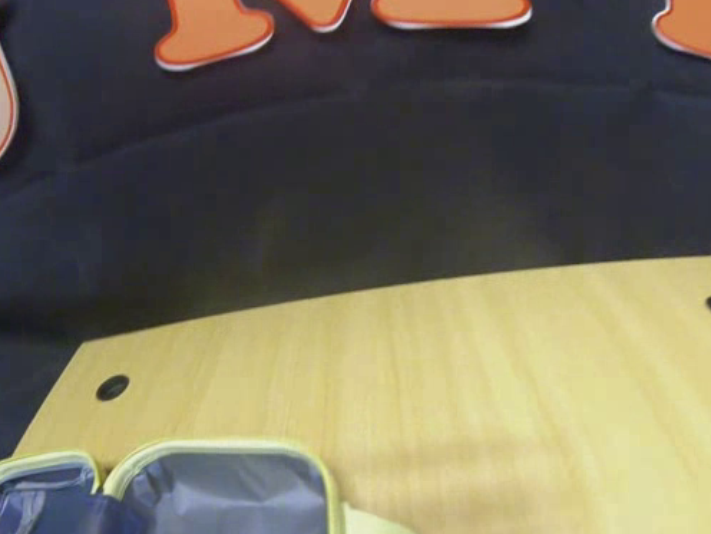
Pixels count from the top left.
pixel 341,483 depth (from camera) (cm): 36.4
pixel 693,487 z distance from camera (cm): 28.3
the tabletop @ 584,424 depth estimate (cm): 37.8
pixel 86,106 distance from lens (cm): 42.3
